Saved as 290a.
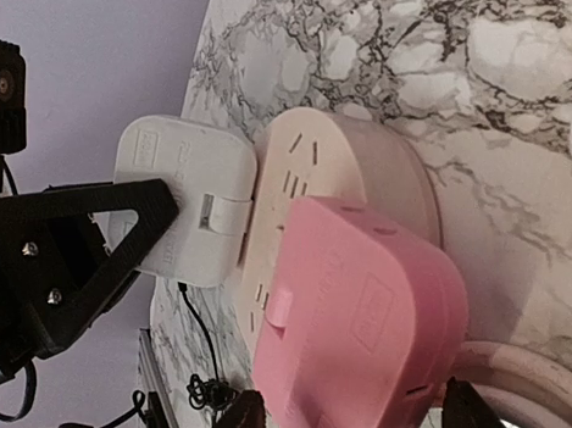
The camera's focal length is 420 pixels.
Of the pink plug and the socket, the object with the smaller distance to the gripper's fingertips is the pink plug.
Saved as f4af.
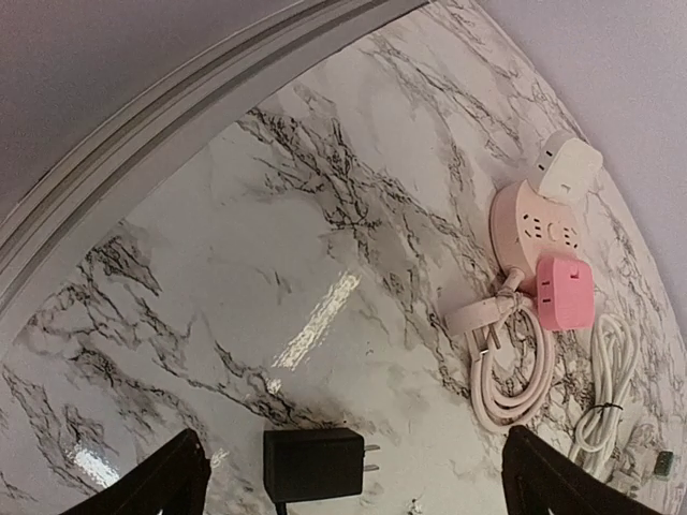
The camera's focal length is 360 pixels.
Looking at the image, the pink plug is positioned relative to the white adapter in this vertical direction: down.
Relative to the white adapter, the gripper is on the left.
